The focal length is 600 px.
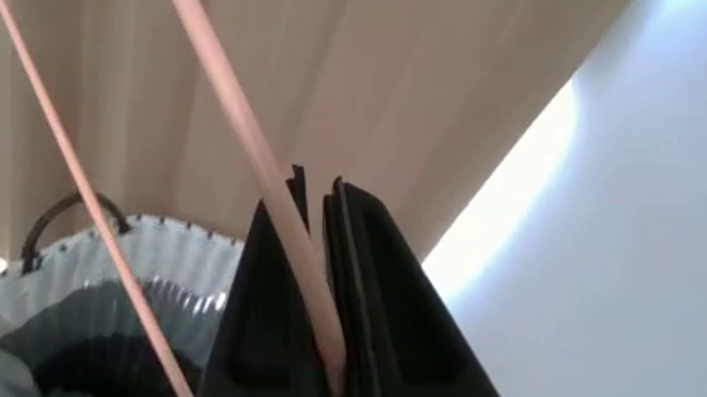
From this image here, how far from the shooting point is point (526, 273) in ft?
2.669

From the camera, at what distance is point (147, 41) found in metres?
0.818

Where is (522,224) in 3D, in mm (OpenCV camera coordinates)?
(222, 35, 833)

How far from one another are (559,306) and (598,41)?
31.6 cm

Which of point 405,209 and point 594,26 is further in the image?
point 405,209

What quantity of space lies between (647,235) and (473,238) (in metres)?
0.286

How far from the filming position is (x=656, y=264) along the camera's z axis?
2.147 ft

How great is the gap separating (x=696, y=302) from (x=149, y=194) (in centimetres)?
66.7

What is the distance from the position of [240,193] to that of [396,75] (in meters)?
0.277

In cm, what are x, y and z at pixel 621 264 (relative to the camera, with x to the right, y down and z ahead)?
(28.9, 7.3, 69.1)

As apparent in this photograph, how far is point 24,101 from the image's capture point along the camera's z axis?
0.842 metres

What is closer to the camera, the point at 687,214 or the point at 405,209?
the point at 687,214

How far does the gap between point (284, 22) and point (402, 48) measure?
15.6 centimetres

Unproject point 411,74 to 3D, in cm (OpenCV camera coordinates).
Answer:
(7.4, -16.7, 82.9)

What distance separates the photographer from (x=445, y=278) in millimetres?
972

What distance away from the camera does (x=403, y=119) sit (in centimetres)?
88.4

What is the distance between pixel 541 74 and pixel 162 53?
0.509m

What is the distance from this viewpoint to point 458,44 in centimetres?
78.7

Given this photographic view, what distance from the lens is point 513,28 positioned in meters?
0.764

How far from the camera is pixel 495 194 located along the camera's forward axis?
35.04 inches
